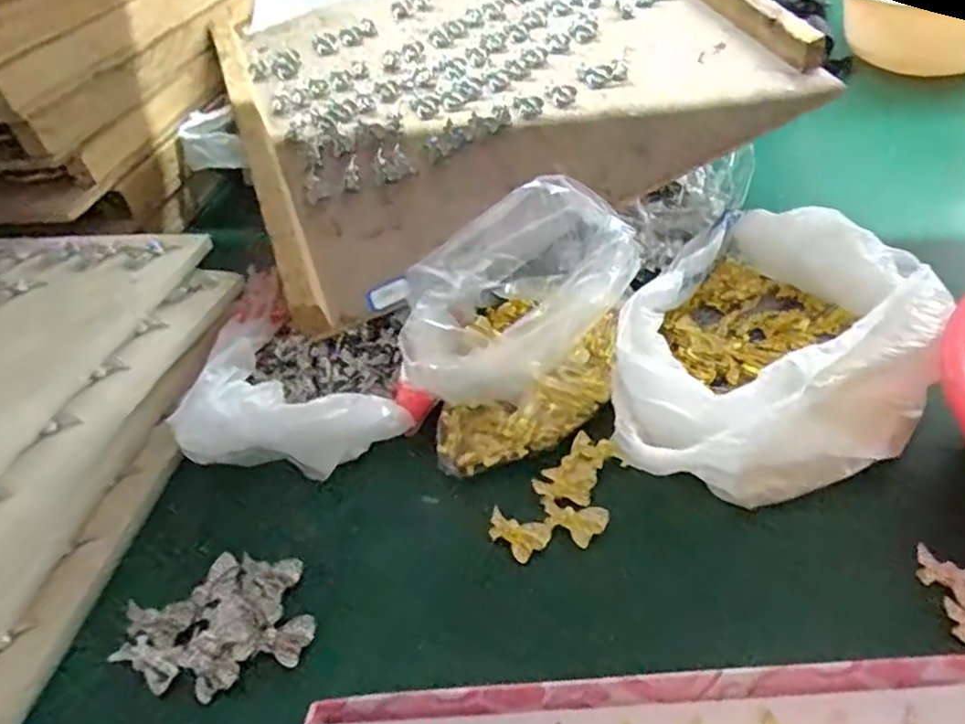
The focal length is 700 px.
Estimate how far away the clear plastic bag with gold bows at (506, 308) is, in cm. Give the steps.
Edges: (524, 184), (524, 458)
Actual size ≈ 15.1 cm
Apparent size = 458 − 184 = 274 px
Depth = focal length × actual size ÷ apparent size = 700 × 15.1 ÷ 274 = 38.6 cm
